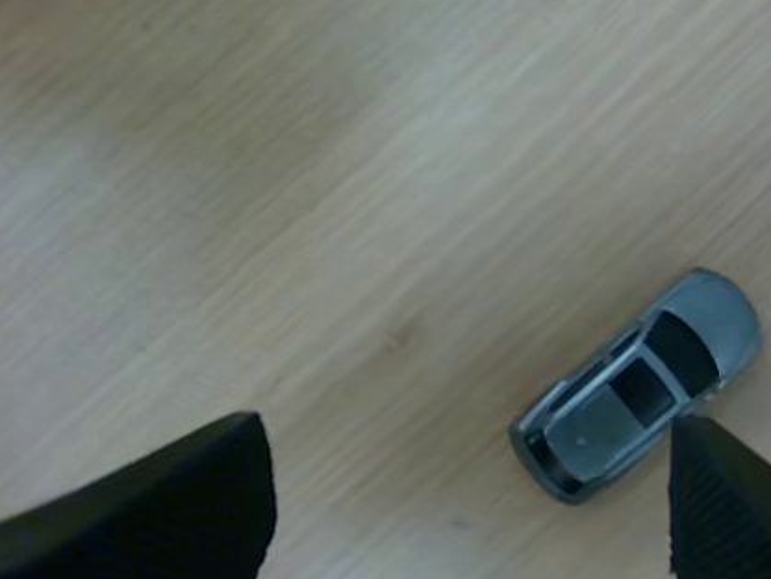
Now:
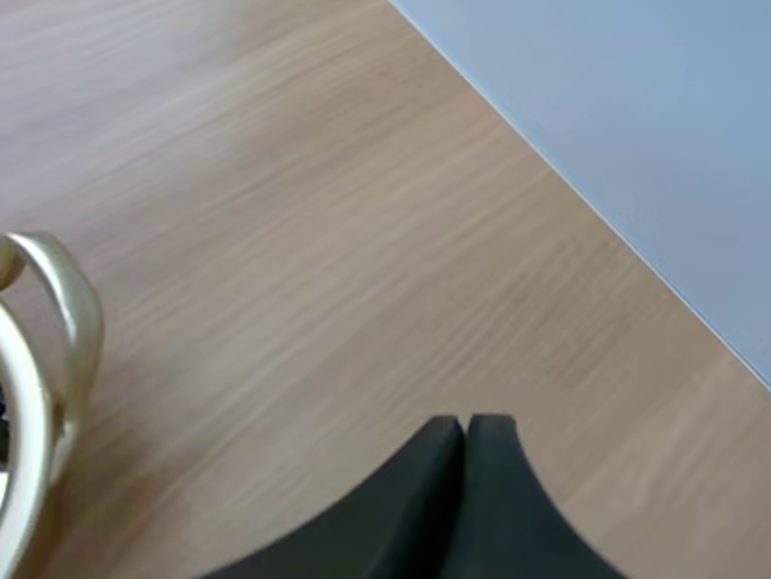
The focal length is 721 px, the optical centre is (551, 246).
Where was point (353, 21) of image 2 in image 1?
out of view
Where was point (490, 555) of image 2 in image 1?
on the gripper
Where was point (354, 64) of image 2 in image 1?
out of view
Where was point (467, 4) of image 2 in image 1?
out of view
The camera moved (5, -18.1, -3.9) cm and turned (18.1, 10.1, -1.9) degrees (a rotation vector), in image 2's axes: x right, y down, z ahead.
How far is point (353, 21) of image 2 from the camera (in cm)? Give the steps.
In image 1: out of view, so can't triangulate
Depth by eye ≈ 39.8 cm
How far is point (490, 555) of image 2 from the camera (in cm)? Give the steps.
In image 1: it moves with the camera, so can't triangulate
Depth by eye ≈ 7.1 cm
